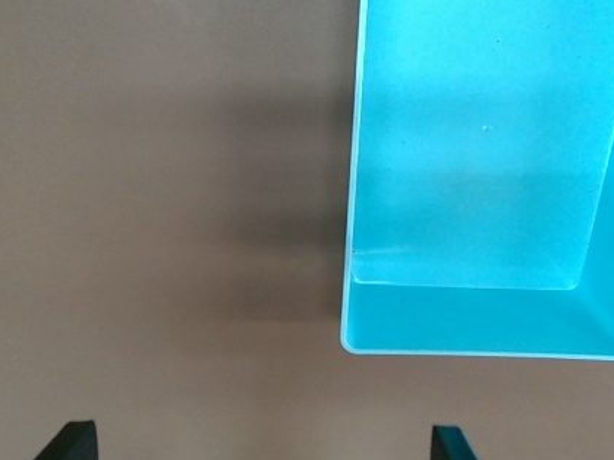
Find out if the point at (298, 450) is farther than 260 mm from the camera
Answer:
yes
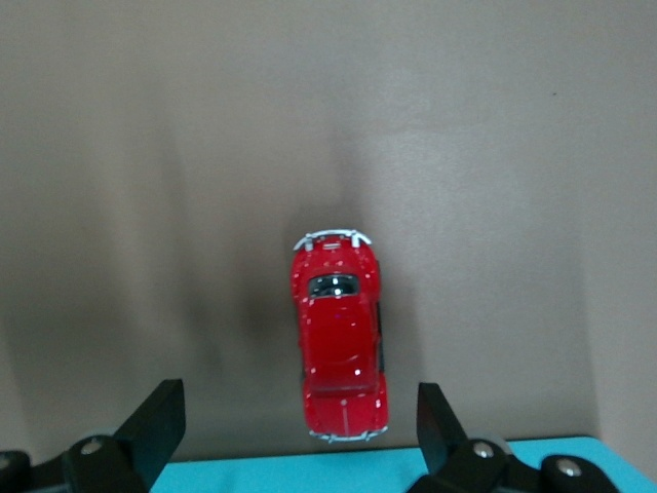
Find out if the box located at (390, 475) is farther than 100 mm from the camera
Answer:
yes
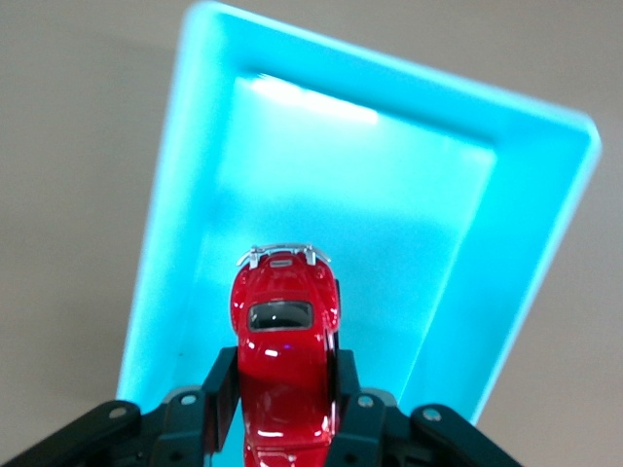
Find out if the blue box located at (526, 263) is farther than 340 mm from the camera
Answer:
no
